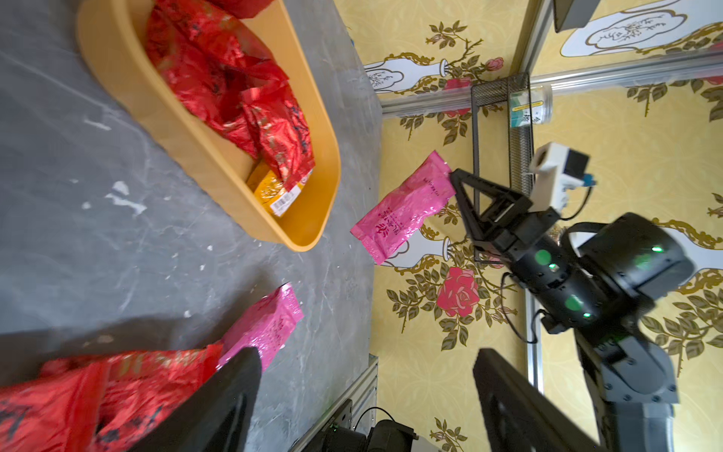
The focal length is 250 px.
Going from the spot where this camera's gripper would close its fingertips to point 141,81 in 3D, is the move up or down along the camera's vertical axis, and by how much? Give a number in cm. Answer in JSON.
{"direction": "up", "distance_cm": 12.2}

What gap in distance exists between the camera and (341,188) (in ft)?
1.688

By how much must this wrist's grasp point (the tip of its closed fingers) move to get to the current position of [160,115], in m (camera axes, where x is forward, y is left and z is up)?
(0.062, 0.127, 0.112)

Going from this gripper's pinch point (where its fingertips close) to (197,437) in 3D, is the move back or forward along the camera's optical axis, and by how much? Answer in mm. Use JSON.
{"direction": "back", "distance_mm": 29}

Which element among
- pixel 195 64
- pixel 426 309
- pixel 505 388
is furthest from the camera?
pixel 426 309

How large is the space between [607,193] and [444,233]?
0.397 meters

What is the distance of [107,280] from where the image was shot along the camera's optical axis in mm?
169

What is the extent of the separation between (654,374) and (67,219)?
47.3 cm

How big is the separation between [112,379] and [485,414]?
8.00 inches

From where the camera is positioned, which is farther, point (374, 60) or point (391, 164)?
point (391, 164)

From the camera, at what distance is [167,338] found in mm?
203

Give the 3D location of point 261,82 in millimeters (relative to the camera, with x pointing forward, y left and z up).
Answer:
(233, 94, 119)

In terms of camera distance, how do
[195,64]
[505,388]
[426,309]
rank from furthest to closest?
[426,309] > [195,64] > [505,388]

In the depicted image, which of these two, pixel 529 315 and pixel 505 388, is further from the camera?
pixel 529 315

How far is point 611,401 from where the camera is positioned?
0.260m

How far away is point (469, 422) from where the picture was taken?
0.647 m

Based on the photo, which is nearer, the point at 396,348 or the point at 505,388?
the point at 505,388

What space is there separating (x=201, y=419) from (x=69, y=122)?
0.623 feet

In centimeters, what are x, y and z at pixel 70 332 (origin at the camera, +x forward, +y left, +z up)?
(15.3, 17.7, -6.4)

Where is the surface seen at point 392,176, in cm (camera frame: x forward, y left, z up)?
(81.5, -9.7, 13.0)

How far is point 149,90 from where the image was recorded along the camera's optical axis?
5.60 inches

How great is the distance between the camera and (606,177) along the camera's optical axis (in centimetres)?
63.0

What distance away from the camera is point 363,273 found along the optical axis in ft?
2.093

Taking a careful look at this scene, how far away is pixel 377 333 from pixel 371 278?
0.575 ft

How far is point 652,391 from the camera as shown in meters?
0.235

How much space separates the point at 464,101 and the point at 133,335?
85.5 cm

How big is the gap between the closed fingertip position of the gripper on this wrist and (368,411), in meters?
0.696
